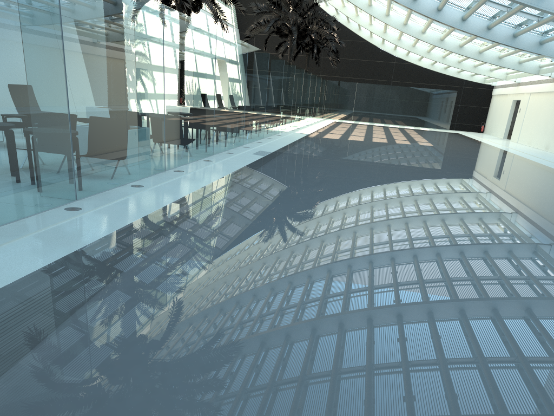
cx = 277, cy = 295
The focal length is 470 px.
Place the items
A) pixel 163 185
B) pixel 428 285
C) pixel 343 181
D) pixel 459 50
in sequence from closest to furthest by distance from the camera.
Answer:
pixel 428 285 → pixel 163 185 → pixel 343 181 → pixel 459 50

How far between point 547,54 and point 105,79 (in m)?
17.1

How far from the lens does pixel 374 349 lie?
318 centimetres

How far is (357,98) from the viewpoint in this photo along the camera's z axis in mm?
34603

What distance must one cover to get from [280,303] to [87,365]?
1.55 metres

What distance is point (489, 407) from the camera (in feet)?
8.72

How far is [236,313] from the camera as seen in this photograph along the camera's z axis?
11.5 feet

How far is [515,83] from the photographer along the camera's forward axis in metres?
28.6

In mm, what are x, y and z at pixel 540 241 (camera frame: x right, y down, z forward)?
(3496, -717, 6266)

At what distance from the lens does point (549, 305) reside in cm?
417

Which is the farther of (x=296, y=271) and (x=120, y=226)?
(x=120, y=226)

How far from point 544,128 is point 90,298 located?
1007 inches

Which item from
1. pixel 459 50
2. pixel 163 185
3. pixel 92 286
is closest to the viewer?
pixel 92 286

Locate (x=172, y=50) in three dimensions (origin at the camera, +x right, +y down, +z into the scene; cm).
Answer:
(-182, -427, 823)

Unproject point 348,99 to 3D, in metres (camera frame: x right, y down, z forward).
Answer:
(5.24, -14.42, 34.76)

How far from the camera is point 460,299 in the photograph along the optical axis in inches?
162

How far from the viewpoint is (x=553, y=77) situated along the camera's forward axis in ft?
73.1

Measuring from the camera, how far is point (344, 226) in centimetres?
619

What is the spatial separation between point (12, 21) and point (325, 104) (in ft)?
109

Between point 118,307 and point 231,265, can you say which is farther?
point 231,265

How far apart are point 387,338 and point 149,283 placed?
196 centimetres

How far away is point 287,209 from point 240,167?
3.73 meters
